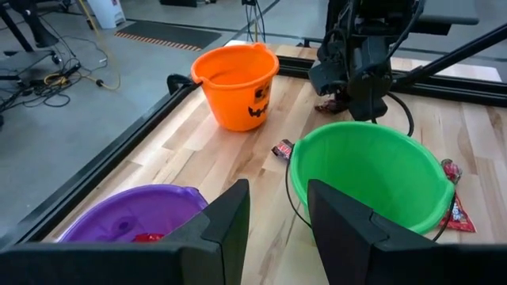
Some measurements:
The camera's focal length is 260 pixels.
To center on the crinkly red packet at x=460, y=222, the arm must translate right.
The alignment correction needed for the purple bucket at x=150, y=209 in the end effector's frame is 13.6 centimetres left and 12.1 centimetres down.
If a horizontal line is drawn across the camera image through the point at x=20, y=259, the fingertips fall above it.
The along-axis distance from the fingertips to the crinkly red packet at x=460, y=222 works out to 21.1 centimetres.
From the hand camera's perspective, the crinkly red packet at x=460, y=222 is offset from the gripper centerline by 17.4 centimetres down.
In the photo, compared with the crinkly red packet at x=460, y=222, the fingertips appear higher.
